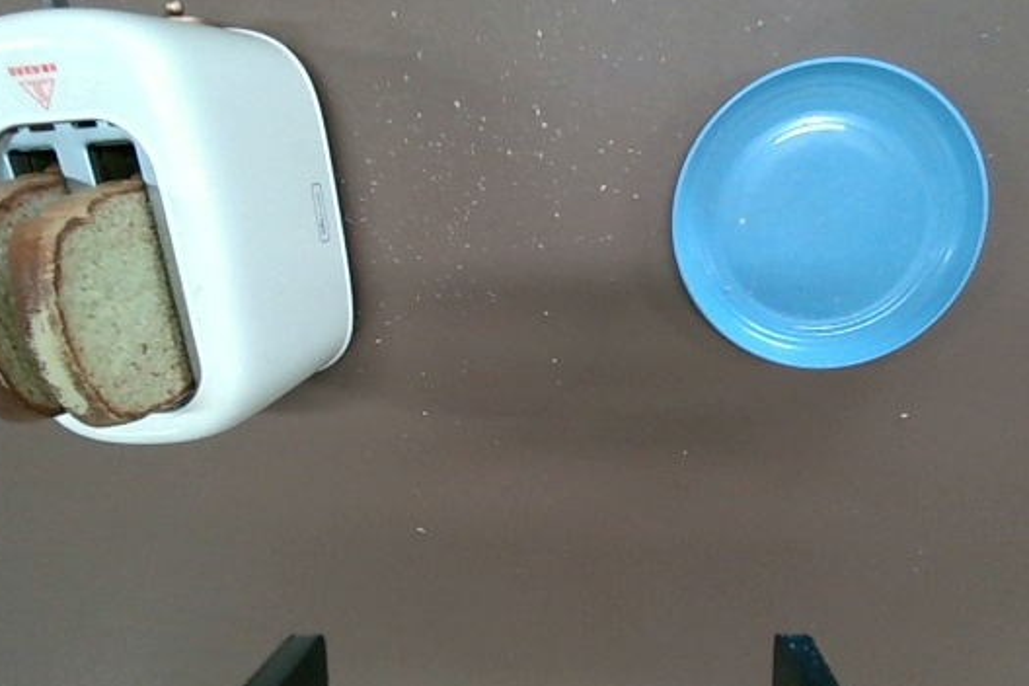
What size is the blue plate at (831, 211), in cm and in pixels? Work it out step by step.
Actual size ≈ 19.8 cm
Edges: (675, 212), (987, 212)
Size in the image = 987 - 675 = 312 px
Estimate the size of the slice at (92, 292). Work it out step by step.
Actual size ≈ 10.4 cm
Edges: (68, 197), (125, 421)
Size in the image = √((125 - 68)² + (421 - 197)²) = 231 px
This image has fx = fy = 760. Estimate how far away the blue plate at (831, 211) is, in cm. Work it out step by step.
Distance = focal length × actual size / size in the image = 760 × 19.8 / 312 = 48.2 cm
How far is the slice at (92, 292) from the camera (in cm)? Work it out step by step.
Distance = focal length × actual size / size in the image = 760 × 10.4 / 231 = 34.2 cm
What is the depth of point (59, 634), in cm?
66.8
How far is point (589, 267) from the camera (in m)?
0.53
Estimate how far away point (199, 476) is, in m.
0.61
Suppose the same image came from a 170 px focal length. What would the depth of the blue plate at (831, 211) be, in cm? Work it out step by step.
Distance = focal length × actual size / size in the image = 170 × 19.8 / 312 = 10.8 cm
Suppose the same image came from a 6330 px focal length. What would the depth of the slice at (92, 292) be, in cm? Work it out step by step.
Distance = focal length × actual size / size in the image = 6330 × 10.4 / 231 = 285.0 cm
